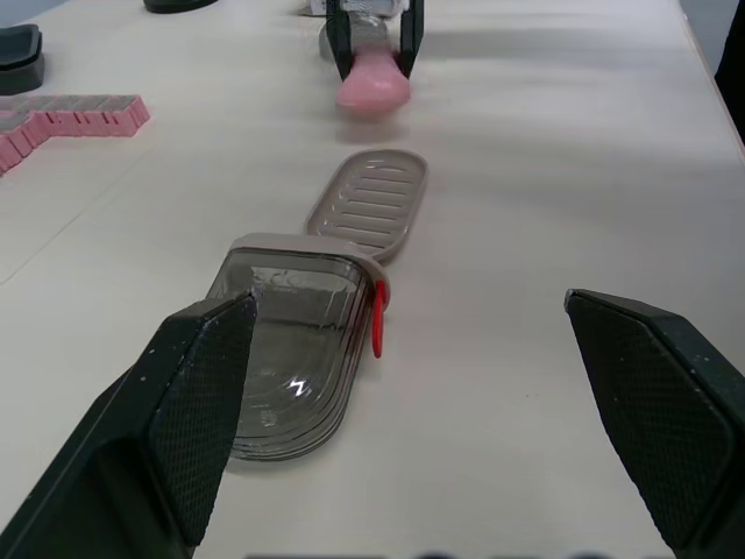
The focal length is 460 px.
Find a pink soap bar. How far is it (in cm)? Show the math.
Position in the image: (376, 90)
Opposite edges: (350, 71), (408, 99)
Size in pixels = √((408 - 350)² + (99 - 71)²) = 64 px
Actual size ≈ 4.6 cm
Depth = focal length × actual size / size in pixels = 460 × 4.6 / 64 = 33.1 cm
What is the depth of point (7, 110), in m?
0.359
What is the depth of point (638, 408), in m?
0.075
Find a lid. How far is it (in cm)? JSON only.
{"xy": [368, 204], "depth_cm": 27.9}
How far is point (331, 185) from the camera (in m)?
0.288
